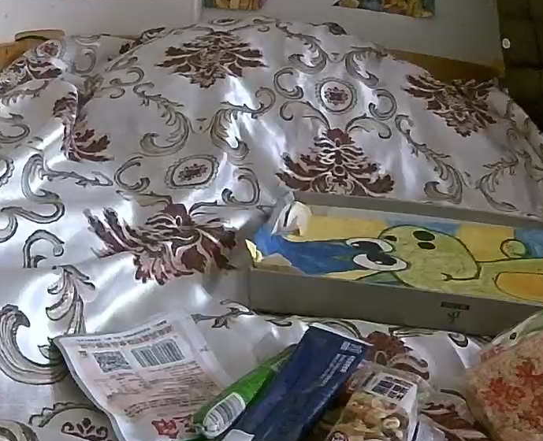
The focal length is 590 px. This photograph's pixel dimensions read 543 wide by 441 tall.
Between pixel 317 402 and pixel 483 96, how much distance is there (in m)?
0.94

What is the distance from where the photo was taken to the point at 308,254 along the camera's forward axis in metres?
0.60

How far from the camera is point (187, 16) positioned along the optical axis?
4.116ft

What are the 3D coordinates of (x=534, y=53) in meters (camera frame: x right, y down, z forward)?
(0.495, -0.334, 1.009)

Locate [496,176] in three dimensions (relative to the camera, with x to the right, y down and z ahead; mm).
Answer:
(329, -77, 822)

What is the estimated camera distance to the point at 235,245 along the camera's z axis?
1.830 feet

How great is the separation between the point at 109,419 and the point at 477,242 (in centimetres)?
48.7

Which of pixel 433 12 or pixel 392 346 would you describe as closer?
pixel 392 346

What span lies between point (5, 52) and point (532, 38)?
97.3cm

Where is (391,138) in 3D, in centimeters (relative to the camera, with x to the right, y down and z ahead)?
(17.2, -12.2, 83.4)

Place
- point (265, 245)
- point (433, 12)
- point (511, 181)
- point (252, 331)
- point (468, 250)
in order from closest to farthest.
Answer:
1. point (252, 331)
2. point (265, 245)
3. point (468, 250)
4. point (511, 181)
5. point (433, 12)

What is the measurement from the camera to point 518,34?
102.7cm

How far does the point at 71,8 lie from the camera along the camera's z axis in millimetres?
1220

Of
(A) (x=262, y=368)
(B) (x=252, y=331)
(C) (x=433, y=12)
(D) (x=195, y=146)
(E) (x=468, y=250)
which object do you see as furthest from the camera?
(C) (x=433, y=12)

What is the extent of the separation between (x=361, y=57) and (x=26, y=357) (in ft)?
2.58

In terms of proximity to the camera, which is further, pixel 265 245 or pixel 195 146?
pixel 195 146

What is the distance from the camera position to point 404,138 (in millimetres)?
837

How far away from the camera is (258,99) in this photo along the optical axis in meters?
0.83

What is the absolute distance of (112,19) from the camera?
1.24m

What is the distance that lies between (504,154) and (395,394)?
64.4 cm

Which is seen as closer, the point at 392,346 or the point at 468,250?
the point at 392,346

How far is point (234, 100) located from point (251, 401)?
0.56 metres

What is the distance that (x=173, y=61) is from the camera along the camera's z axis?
88.5cm
